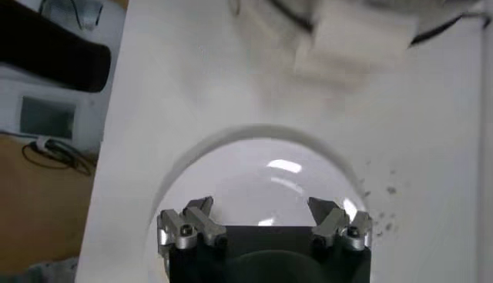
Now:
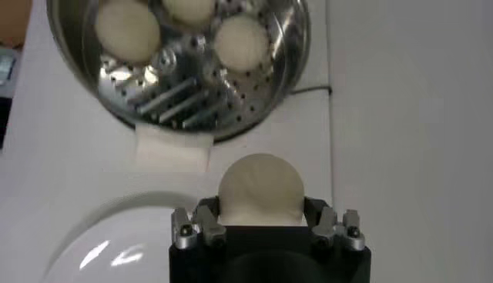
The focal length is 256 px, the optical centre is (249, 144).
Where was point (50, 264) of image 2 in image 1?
[165, 190]
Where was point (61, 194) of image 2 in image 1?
[176, 117]
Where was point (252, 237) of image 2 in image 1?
on the gripper
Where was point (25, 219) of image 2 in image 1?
[141, 139]
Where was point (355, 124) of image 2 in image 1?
out of view
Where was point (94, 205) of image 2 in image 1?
[210, 133]
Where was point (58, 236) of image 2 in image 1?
[173, 162]
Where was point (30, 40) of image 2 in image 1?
out of view
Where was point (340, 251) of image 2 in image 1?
on the gripper
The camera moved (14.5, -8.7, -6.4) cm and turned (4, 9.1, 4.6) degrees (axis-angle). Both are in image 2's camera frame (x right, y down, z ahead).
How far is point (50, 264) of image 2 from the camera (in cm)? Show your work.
In image 1: (165, 190)
Lens distortion: small
Corrected for the turn = (165, 190) rotated by (-4, -9.1, -4.6) degrees = (120, 221)
Shift in x = 120 - 50 = 70 px
Pixels from centre = 120 - 249 = -129 px
Depth = (focal length × move right - pixels from centre × move ahead) / shift = (256 × 14.5 - (-129) × (-6.4)) / 70 = (3712 - 825.6) / 70 = 2886.4 / 70 = 41.2 cm
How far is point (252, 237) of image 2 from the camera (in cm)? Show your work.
In image 1: it moves with the camera, so can't triangulate
Estimated depth ≈ 15.6 cm
